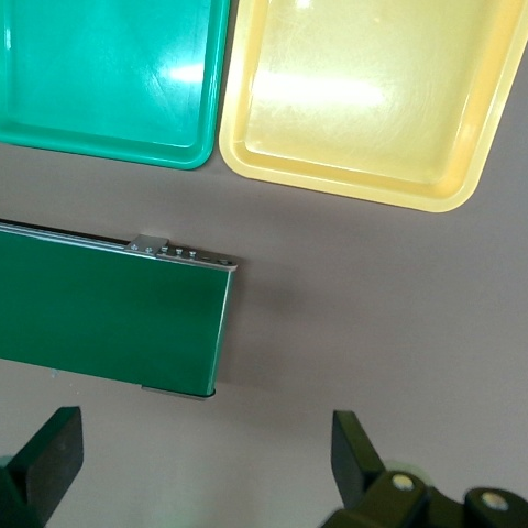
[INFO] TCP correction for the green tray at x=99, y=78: Left: 133 millimeters; up: 223 millimeters
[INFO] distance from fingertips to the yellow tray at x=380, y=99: 385 millimeters
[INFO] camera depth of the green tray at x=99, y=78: 446 millimeters
